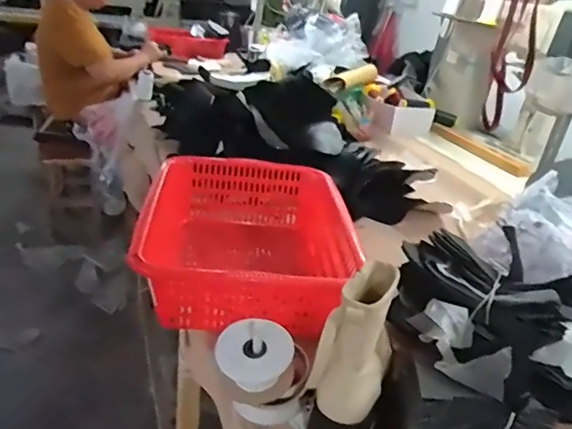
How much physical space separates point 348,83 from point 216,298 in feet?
3.74

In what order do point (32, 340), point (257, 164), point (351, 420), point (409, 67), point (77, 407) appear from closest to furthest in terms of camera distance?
point (351, 420) → point (257, 164) → point (77, 407) → point (32, 340) → point (409, 67)

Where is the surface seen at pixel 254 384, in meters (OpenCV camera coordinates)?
(-0.037, 0.202, 0.592)

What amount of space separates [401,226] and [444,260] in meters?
0.41

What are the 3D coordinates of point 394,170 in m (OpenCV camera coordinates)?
(0.252, -0.102, 1.153)

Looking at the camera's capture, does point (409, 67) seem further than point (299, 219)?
Yes

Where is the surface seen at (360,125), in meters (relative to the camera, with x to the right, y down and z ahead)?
(0.244, -0.291, 1.624)

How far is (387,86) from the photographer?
168.3cm

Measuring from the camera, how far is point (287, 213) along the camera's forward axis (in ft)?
3.45

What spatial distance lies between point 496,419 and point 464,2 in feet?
4.60

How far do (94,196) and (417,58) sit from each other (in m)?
1.50

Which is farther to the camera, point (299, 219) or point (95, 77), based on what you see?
point (95, 77)

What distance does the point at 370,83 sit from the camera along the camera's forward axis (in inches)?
67.78

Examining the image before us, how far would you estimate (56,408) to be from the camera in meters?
1.45

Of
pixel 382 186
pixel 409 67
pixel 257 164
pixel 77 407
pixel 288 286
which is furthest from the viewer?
pixel 409 67

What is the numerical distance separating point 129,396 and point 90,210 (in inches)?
39.68

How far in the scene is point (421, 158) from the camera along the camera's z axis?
1426 millimetres

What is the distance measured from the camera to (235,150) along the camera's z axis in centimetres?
113.0

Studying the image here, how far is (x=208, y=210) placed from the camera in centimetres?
102.7

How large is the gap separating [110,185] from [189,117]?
2.155ft

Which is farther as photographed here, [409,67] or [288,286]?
[409,67]

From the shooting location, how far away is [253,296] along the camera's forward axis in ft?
2.25

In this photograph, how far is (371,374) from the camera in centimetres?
56.0
